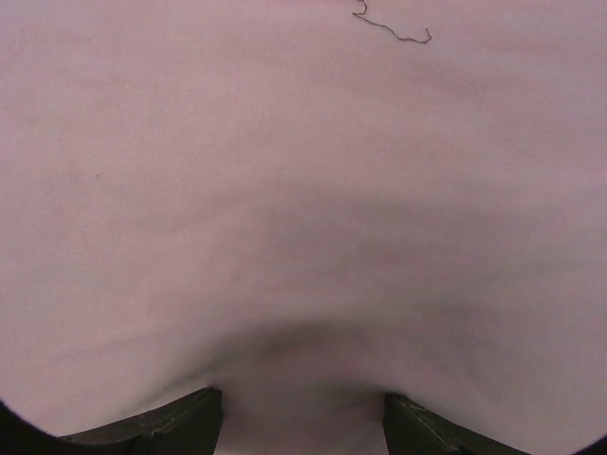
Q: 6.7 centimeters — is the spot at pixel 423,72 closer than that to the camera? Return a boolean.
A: False
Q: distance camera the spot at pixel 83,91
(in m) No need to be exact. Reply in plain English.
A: The spot at pixel 83,91 is at a depth of 0.12 meters.
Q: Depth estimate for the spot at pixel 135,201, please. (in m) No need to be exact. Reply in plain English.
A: Looking through the camera, the spot at pixel 135,201 is about 0.12 meters away.
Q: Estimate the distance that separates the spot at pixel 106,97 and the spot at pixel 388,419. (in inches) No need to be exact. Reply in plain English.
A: The distance separating the spot at pixel 106,97 and the spot at pixel 388,419 is roughly 5 inches.
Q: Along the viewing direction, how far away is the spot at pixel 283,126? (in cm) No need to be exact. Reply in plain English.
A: The camera sees the spot at pixel 283,126 at a depth of 12 centimeters.
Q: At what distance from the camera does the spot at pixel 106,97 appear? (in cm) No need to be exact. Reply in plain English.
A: From the lens, the spot at pixel 106,97 is about 13 centimeters away.
